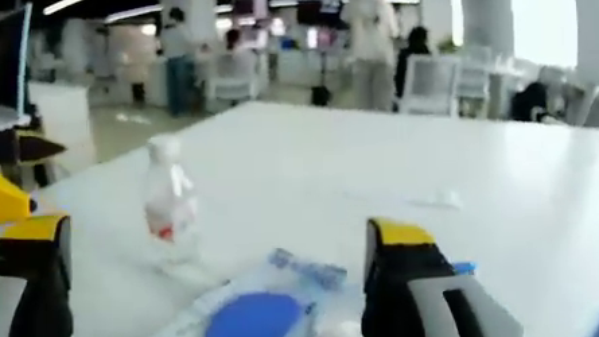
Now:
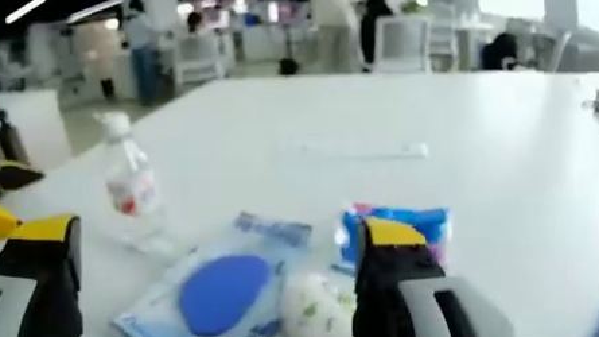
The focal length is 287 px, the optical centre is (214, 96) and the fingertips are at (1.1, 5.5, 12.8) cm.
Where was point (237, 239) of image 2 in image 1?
[271, 275]
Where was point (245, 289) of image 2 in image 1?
[274, 327]
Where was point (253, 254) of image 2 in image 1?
[286, 292]
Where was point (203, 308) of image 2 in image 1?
out of view
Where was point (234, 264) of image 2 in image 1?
[266, 301]
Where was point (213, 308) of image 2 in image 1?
out of view
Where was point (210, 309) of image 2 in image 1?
out of view
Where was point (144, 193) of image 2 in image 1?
[185, 221]
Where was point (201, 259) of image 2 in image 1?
[233, 292]
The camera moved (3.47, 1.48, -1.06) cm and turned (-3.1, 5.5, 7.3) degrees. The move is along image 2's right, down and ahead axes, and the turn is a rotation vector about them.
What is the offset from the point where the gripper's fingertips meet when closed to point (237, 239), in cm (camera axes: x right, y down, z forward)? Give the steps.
Match in image 1: (271, 275)
Lens distortion: too large to triangulate
Estimated depth: about 30.4 cm
Right of the camera: about 2.7 cm
Down from the camera: about 16.7 cm
Offset = (right, down, depth) - fingertips = (2.7, 16.7, 30.4) - (1.1, 5.5, 12.8) = (1.6, 11.2, 17.6) cm
Between the fingers? no
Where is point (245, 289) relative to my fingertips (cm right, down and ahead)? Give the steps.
Match in image 1: (274, 327)
Lens distortion: too large to triangulate
Estimated depth: about 23.2 cm
Right of the camera: about 3.1 cm
Down from the camera: about 18.8 cm
Offset = (right, down, depth) - fingertips = (3.1, 18.8, 23.2) - (1.1, 5.5, 12.8) = (2.0, 13.3, 10.4) cm
Between the fingers? no
